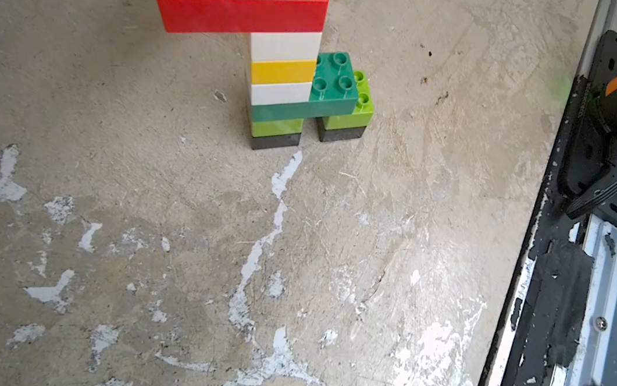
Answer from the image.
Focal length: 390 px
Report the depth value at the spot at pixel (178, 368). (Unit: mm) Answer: 243 mm.
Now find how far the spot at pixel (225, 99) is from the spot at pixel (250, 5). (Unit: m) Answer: 0.139 m.
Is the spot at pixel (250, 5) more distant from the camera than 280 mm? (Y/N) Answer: N.
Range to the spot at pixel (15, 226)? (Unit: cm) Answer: 25.6 cm.
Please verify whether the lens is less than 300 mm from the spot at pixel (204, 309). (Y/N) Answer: Y.
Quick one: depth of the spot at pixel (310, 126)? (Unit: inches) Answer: 11.6 in.
